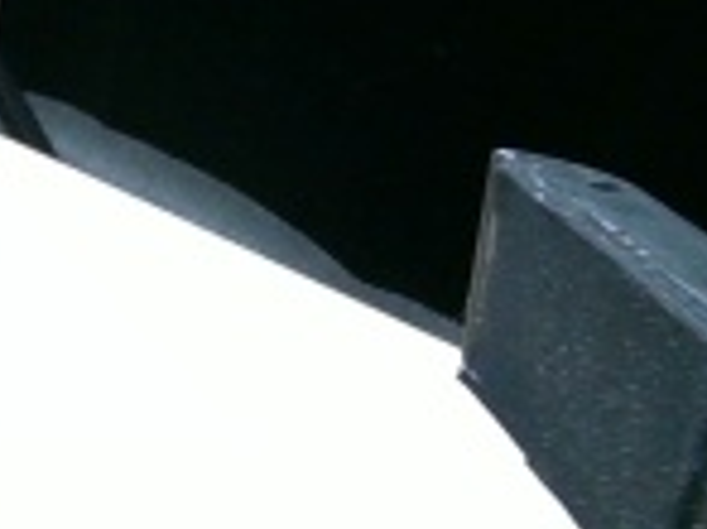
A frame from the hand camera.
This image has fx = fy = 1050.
Q: Which one is more distant from the lens: the spot at pixel <45, 40> or the spot at pixel <579, 7>? Use a full sentence.
A: Looking at the spot at pixel <45, 40> and the spot at pixel <579, 7>, the one further back is the spot at pixel <45, 40>.
Q: Where along the depth axis is the spot at pixel <579, 74>, counting from the camera in meters? Use a full sentence.
A: Measured from the camera, the spot at pixel <579, 74> is 1.26 m away.
Q: Please tell me the depth of the spot at pixel <377, 324> as seen from the camera. (Unit: meters) Use a full sentence.
A: The camera is separated from the spot at pixel <377, 324> by 0.60 m.
Q: Give the depth of the spot at pixel <430, 45> relative to the camera. (Unit: meters) Use a full sentence.
A: The estimated depth of the spot at pixel <430, 45> from the camera is 1.32 m.
